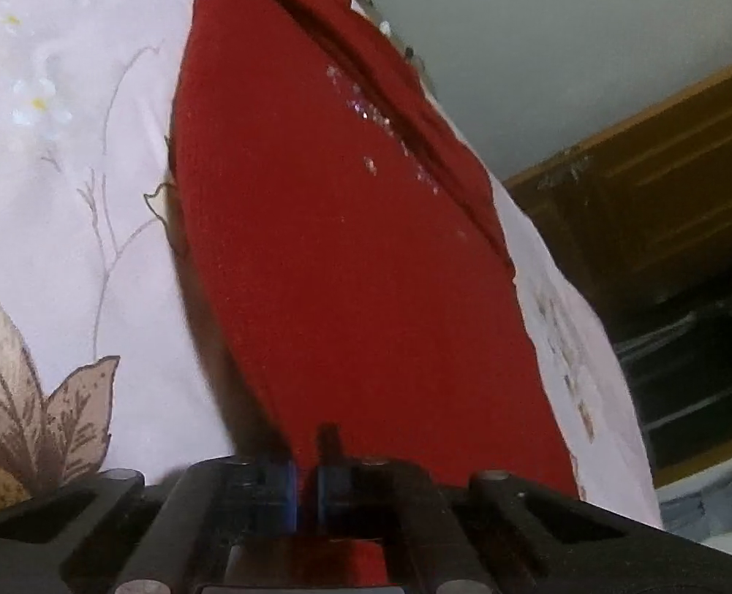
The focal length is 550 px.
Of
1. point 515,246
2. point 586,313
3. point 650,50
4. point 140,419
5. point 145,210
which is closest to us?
point 140,419

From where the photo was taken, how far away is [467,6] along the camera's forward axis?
134.4cm

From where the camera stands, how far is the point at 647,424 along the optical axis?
335.3cm

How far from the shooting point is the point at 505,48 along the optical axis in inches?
57.10

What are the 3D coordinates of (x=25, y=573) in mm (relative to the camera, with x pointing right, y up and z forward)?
(-43, -36, 54)

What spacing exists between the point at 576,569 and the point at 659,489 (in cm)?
190.6

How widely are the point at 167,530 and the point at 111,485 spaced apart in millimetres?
19

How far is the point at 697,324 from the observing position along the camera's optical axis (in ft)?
10.873

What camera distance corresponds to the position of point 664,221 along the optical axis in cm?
181.6

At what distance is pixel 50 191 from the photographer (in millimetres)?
105

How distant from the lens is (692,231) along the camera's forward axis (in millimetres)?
1847

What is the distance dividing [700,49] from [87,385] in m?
1.959

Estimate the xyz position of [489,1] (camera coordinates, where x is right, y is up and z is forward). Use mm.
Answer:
(358, 808, 1332)

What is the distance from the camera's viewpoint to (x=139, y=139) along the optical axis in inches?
5.54

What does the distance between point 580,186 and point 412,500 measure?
5.913 ft

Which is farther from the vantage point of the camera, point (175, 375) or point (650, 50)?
point (650, 50)

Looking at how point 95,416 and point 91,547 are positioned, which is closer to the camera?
point 91,547

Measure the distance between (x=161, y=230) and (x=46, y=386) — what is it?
5.7 cm

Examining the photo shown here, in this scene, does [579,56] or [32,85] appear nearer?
[32,85]

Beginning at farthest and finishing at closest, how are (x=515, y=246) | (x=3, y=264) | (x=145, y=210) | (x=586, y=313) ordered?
(x=586, y=313), (x=515, y=246), (x=145, y=210), (x=3, y=264)

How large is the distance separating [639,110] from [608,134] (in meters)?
0.218

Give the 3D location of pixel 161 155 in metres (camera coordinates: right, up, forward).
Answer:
(-0.058, 0.041, 0.147)

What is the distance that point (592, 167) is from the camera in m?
1.645
